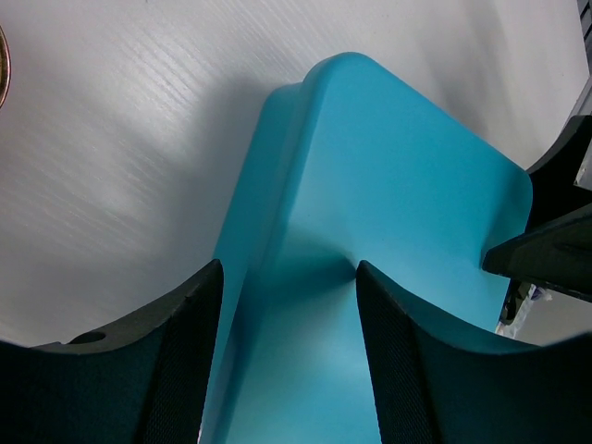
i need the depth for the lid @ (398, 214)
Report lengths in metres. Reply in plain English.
The z-distance from the camera to the lid @ (398, 214) is 0.161 meters.
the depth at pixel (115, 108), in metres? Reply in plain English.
The range from the camera to pixel (115, 108) is 0.147 meters.
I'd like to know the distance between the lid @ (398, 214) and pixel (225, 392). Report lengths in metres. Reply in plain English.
The lid @ (398, 214) and pixel (225, 392) sit about 0.101 meters from each other.
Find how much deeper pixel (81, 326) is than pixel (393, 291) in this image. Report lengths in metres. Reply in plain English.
The extra depth of pixel (81, 326) over pixel (393, 291) is 0.045 meters.
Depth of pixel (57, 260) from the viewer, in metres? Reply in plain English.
The camera depth at pixel (57, 260) is 0.146 meters.
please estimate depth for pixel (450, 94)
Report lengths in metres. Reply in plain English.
The camera sees pixel (450, 94) at a depth of 0.274 meters.
